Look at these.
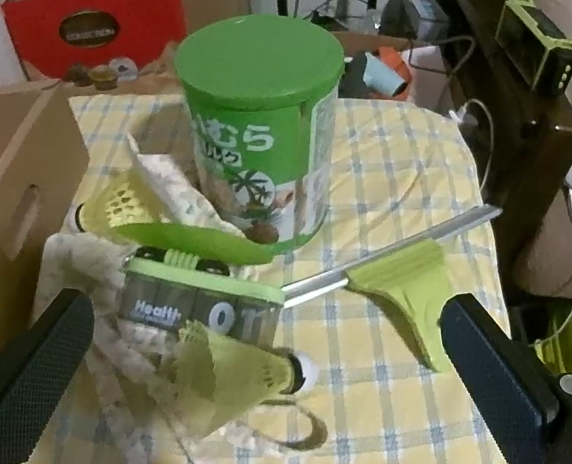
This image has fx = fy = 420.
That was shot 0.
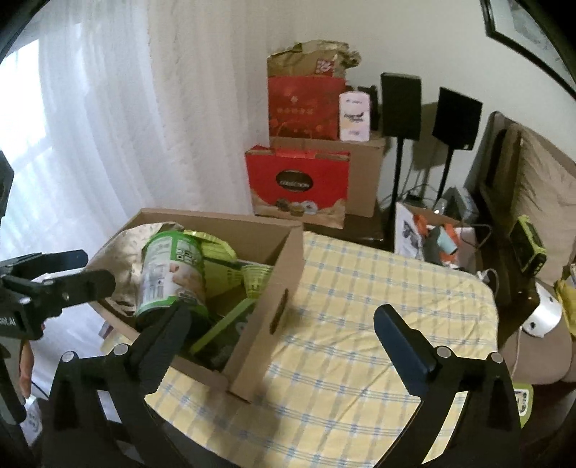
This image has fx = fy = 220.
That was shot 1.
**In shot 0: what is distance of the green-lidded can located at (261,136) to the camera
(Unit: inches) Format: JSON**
{"answer_in": 8.8}

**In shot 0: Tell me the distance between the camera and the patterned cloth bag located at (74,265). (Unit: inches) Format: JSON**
{"answer_in": 10.9}

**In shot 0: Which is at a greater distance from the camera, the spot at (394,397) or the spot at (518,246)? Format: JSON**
{"answer": "spot at (518,246)"}

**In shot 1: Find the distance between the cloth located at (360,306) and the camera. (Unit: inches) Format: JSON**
{"answer_in": 12.0}

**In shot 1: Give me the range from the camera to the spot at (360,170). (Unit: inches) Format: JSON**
{"answer_in": 25.4}

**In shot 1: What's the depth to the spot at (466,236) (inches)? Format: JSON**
{"answer_in": 22.7}

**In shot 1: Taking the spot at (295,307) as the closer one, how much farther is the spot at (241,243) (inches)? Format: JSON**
{"answer_in": 2.0}

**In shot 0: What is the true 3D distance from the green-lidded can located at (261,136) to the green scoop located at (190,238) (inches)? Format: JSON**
{"answer_in": 3.6}

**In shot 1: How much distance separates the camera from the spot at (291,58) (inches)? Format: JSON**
{"answer_in": 20.4}

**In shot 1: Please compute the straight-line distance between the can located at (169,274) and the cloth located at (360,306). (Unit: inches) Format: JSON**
{"answer_in": 10.5}

